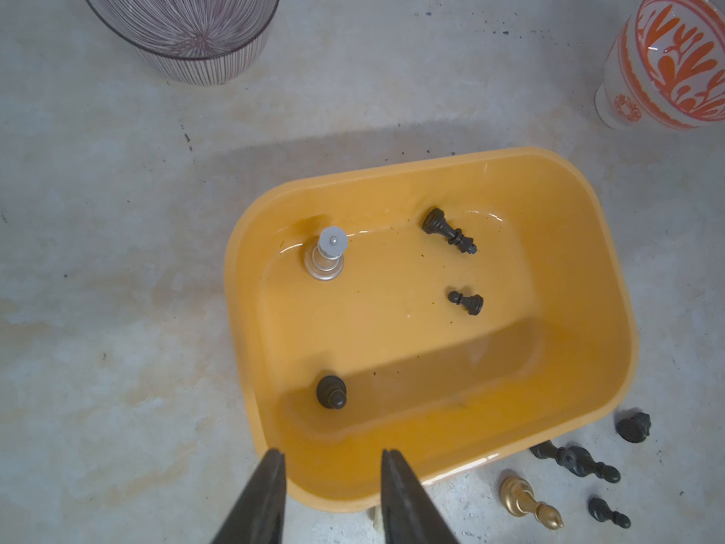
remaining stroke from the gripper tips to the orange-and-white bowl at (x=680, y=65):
10.6 in
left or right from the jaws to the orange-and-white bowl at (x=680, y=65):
Right
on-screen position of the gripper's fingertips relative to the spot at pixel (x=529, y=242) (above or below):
Below
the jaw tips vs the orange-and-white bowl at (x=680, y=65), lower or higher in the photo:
Lower
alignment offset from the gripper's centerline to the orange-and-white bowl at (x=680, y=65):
Right: 12.9 in, up: 5.2 in
